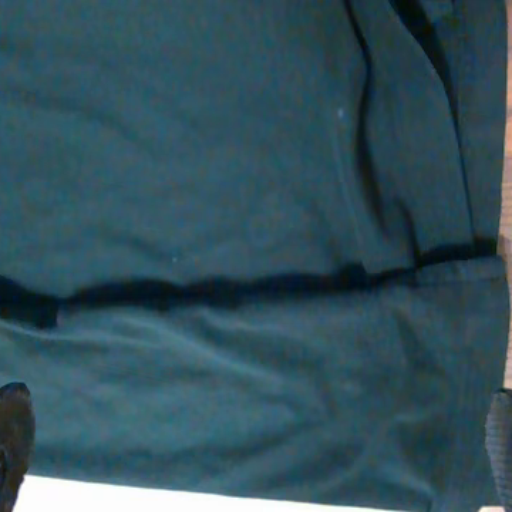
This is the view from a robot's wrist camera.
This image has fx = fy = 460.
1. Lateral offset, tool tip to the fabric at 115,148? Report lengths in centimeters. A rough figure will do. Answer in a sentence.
The lateral offset of the fabric at 115,148 from the gripper fingertips is 7 cm to the left.
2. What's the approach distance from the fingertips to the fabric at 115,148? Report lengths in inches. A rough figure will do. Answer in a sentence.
Moving straight along its axis, the tool tip reaches the level of the fabric at 115,148 after 6 in.
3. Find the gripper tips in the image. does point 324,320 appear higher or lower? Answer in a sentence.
In the image, point 324,320 appears higher than the gripper tips.
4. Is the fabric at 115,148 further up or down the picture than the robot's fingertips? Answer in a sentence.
The fabric at 115,148 is further up in the picture.
